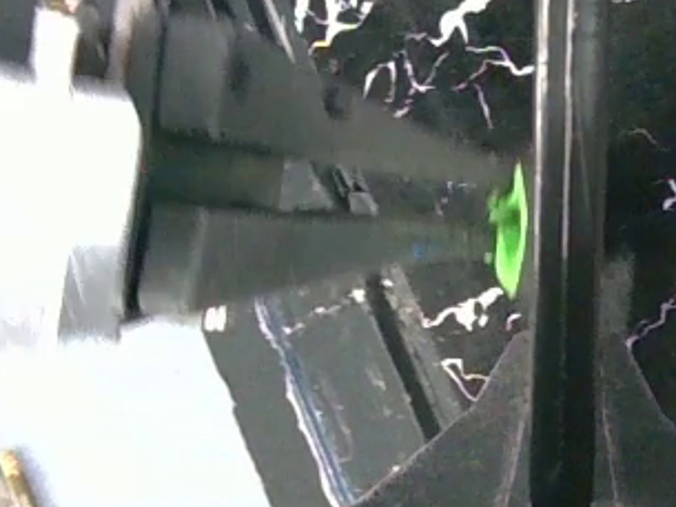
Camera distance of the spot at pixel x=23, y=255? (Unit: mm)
144 mm
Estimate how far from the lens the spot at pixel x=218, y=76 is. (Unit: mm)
196 mm
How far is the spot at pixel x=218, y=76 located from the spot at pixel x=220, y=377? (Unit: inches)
12.7 in
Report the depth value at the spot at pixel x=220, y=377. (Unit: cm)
50.3 cm
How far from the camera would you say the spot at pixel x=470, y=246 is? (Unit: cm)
25.3 cm
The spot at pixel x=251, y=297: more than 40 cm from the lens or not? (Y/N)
N
